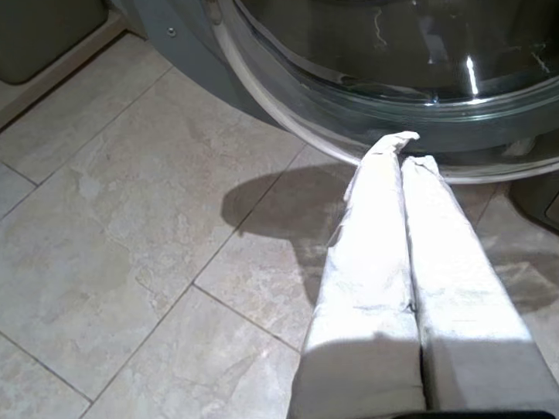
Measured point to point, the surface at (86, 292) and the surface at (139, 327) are 10.4 cm apart.
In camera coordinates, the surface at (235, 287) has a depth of 79.4 cm.
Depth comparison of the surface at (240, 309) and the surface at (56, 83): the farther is the surface at (56, 83).
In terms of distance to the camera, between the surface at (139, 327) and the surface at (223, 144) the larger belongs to the surface at (223, 144).
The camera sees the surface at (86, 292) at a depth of 81.4 cm.
